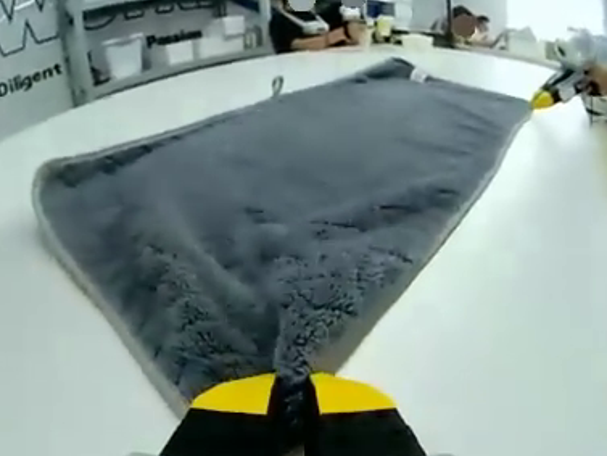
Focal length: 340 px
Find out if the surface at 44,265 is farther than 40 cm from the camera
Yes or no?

No.

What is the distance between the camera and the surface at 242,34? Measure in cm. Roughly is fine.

240 cm.

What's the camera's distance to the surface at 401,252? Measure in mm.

187 mm.

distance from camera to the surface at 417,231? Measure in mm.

204 mm.

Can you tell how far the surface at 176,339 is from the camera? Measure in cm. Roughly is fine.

14 cm.

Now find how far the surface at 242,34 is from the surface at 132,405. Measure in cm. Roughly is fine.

283 cm.

